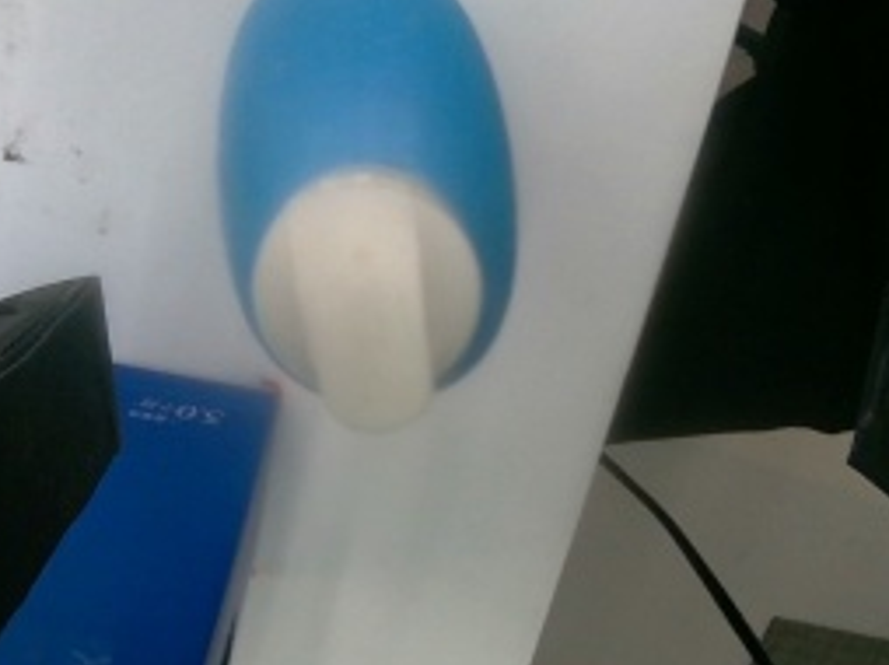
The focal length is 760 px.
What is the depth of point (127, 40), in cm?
27.6
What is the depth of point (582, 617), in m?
1.118
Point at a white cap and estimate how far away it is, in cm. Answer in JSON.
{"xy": [365, 302], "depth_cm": 10.2}
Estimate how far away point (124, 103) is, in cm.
28.2
